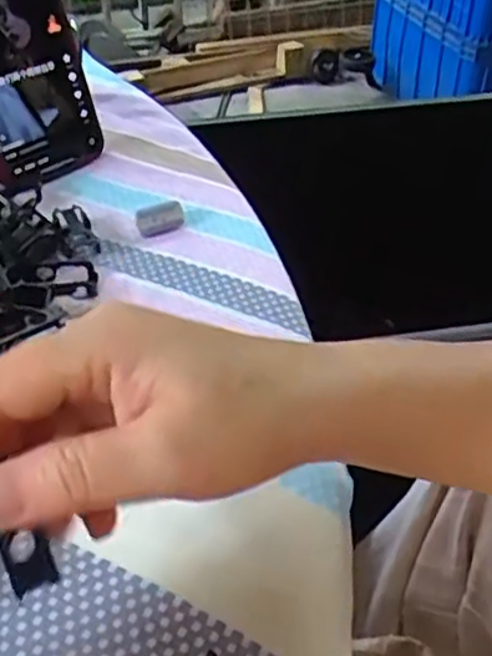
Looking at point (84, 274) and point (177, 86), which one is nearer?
point (84, 274)

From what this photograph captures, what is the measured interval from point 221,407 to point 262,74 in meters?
2.374

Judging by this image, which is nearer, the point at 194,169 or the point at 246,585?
the point at 246,585

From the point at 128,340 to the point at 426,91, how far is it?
89.62 inches

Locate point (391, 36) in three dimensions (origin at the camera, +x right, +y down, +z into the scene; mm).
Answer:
(446, -890, 2272)

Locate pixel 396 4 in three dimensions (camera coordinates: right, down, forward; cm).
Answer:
(45.2, -96.9, 221.9)

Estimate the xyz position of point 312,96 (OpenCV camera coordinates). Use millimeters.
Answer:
(221, -775, 2501)

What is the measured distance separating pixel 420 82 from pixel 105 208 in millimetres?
2088

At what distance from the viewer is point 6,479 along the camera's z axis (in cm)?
20.7

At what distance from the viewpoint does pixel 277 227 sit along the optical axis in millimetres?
1146

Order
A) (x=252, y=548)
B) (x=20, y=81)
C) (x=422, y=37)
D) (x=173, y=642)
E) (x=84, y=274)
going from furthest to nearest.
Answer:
(x=422, y=37), (x=20, y=81), (x=84, y=274), (x=252, y=548), (x=173, y=642)

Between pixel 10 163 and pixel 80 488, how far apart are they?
0.302 m

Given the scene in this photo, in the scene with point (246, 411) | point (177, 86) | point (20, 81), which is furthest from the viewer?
point (177, 86)

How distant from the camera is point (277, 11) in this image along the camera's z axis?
8.810ft

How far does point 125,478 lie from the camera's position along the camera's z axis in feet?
0.674

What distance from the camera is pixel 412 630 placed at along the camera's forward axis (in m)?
0.546

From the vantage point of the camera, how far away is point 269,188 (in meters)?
1.091

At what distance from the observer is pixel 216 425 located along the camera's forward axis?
212 millimetres

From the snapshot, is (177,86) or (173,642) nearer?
(173,642)

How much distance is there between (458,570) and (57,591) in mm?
254

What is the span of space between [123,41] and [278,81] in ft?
2.018

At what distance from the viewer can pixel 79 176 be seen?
1.539 feet

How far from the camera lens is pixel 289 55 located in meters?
2.373
